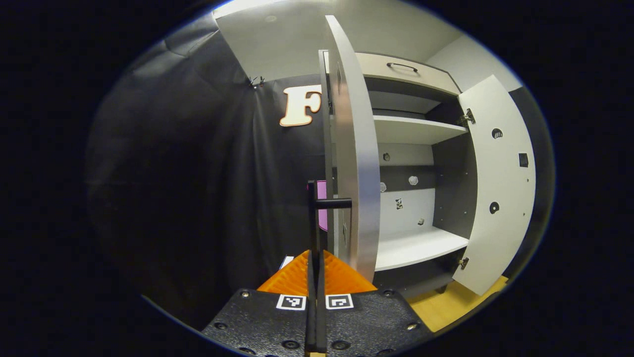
**depth of the surface at <397, 163>
(in millimeters)**
621 millimetres

**depth of the surface at <290, 195> relative to the surface at <200, 157>, how much more
(in millimeters)**
408 millimetres

**Is the surface at <407, 235> out past 300 millimetres from the camera?**
yes

**Is it the surface at <205, 82> or the surface at <405, 217> that's farther from the camera?**
the surface at <405, 217>

**How far into the scene is the surface at <222, 82>, counting from the camera in millimeters?**
412 millimetres

